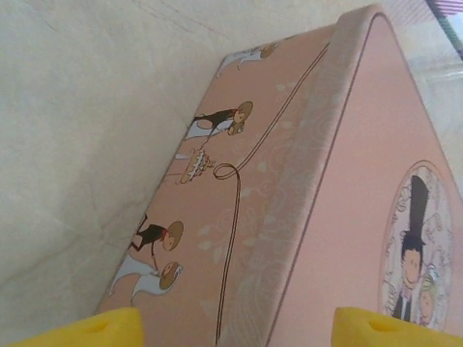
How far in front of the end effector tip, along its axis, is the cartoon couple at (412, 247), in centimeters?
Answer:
8.5 centimeters
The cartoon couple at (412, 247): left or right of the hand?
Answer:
right
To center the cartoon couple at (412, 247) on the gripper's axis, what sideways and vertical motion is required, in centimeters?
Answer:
right by 8.7 centimeters; down by 3.8 centimeters
